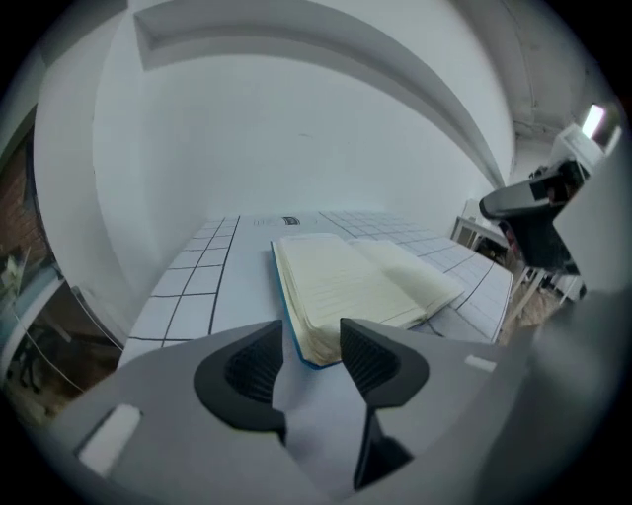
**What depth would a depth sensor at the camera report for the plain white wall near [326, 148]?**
The camera sees the plain white wall near [326, 148] at a depth of 18.8 inches.

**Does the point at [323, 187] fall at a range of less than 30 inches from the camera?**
yep

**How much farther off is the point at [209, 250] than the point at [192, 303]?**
The point at [209, 250] is farther from the camera than the point at [192, 303] by 4.6 inches.

